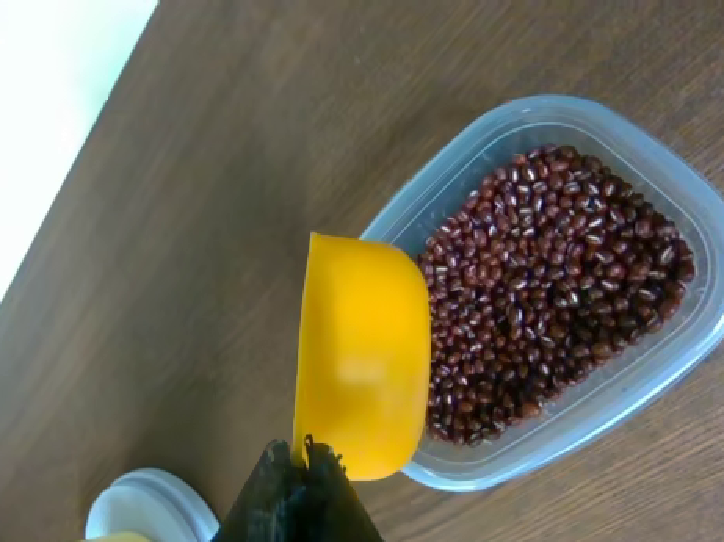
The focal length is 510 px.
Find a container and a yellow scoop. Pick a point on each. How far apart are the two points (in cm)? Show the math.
Container: at (564, 119), depth: about 18.5 cm
Yellow scoop: at (365, 318), depth: about 11.7 cm
Offset in the image plane: about 10.6 cm
Depth offset = 18.5 - 11.7 = 6.8 cm
Straight-line distance = sqrt(offset in the image plane^2 + depth offset^2) = sqrt(10.6^2 + 6.8^2) = 12.6 cm
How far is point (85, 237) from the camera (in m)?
0.474
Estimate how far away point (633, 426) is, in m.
0.238
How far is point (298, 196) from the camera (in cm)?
33.8
